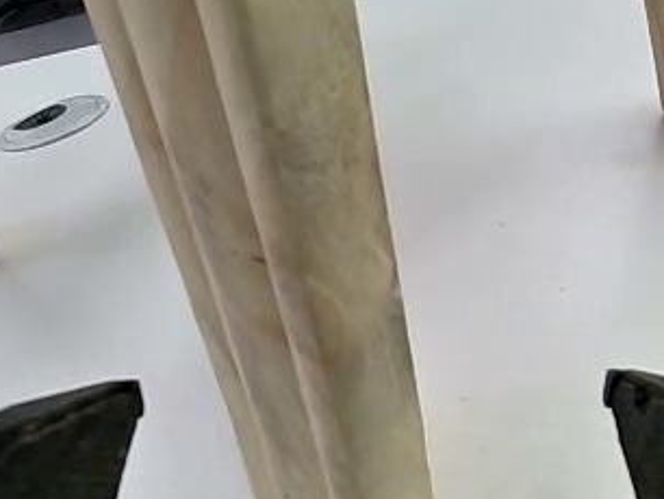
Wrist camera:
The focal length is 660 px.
Which one's nearer, the point at <474, 476> or the point at <200, 109>? Answer in a sentence.
I'd say the point at <200, 109>.
Estimate the distance from the camera to the point at <354, 35>. Answer in a sentence.
I'd say 0.084 m.
What's the camera depth reading for the point at <248, 157>? Answer in a sentence.
The depth is 0.082 m.
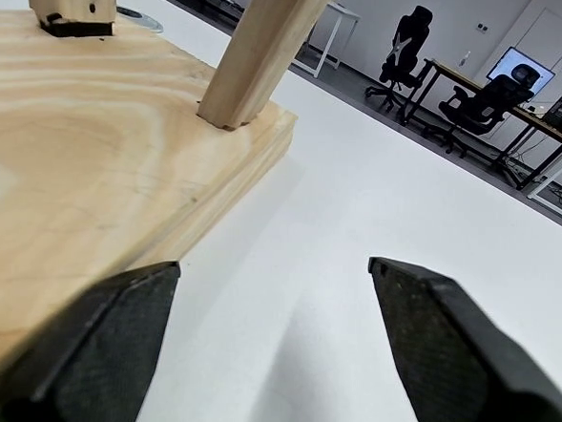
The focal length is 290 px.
Which one's nearer, the point at <197, 373> or the point at <271, 295>? Answer in a sentence.
I'd say the point at <197, 373>.
Estimate the distance from the camera to the point at <235, 63>. Answer in a sentence.
I'd say 0.156 m.
What's the camera depth reading for the point at <269, 281>? Answer in a sentence.
The depth is 0.143 m.
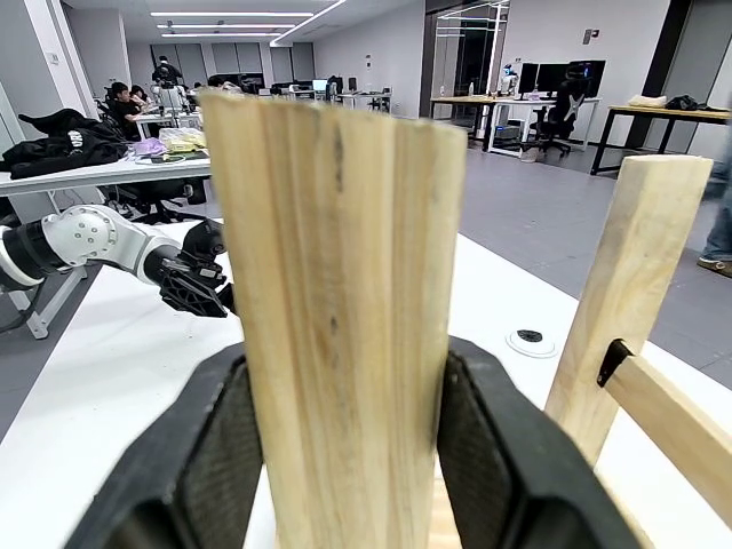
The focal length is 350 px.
Which one's nearer, the point at <63, 370> or the point at <667, 264>? Answer in a sentence.
I'd say the point at <667, 264>.
Estimate the distance from the camera to the point at <108, 396>. Answer in a sentence.
I'd say 0.370 m.
What's the camera depth reading for the point at <631, 255>? Answer in a sentence.
The depth is 0.163 m.
